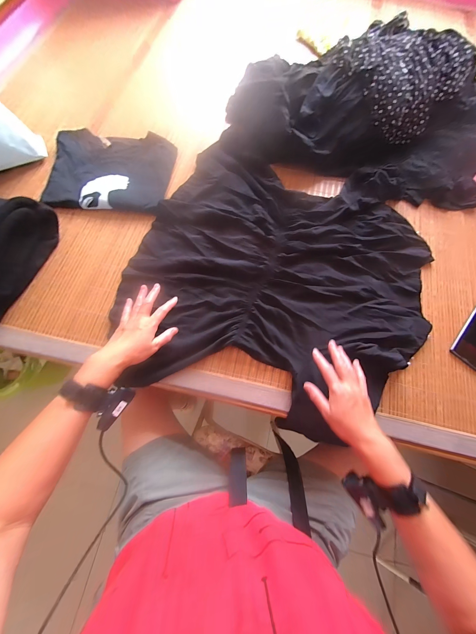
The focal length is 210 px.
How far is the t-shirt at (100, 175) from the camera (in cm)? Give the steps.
Opposite edges: (52, 167), (172, 173)
Actual span ≈ 32.5 cm
Span in the image = sqrt((172 - 52)^2 + (173 - 167)^2) = 120 px
Depth = focal length * actual span / span in the image = 210 * 32.5 / 120 = 56.9 cm
